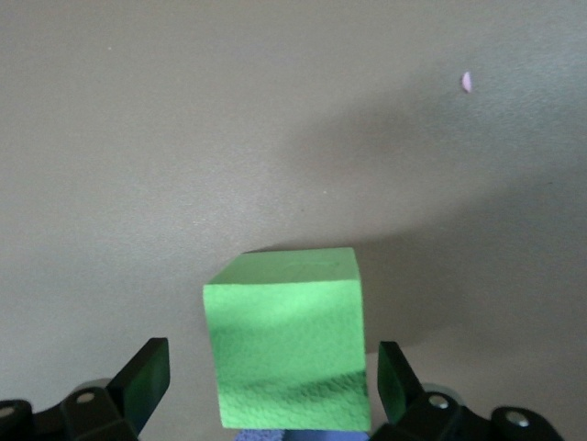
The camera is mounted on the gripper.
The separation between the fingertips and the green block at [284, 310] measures 0.045 m.
